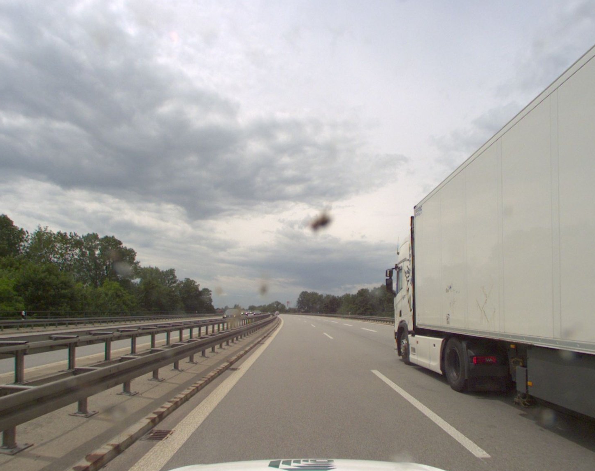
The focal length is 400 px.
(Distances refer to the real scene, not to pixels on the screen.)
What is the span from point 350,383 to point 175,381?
11.7ft

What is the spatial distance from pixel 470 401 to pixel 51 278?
46.1 meters

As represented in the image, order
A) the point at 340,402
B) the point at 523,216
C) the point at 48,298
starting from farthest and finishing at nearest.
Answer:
the point at 48,298, the point at 340,402, the point at 523,216

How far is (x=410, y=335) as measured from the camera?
1046 centimetres

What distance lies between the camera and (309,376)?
888 cm

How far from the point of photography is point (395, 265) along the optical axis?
36.3 feet

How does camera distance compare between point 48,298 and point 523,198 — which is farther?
point 48,298

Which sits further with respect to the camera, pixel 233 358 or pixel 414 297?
pixel 233 358

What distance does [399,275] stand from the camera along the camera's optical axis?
10968 mm

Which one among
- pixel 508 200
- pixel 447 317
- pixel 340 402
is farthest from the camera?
pixel 447 317

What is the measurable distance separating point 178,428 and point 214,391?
245 centimetres

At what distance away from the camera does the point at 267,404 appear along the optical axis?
20.2 feet

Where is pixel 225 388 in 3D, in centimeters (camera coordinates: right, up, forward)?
(-143, -301, 756)

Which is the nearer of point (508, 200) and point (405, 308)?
point (508, 200)

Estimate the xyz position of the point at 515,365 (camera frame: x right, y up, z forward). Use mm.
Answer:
(3155, -1850, 5527)

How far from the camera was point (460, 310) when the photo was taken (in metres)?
6.95

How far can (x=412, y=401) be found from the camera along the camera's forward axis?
6.20 meters

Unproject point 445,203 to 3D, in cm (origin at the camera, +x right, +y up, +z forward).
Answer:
(287, 56, 798)

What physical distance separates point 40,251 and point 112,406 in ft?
279

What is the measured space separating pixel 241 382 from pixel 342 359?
4608mm

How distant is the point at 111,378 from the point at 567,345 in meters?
5.50

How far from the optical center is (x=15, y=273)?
164ft

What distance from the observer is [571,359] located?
13.5ft
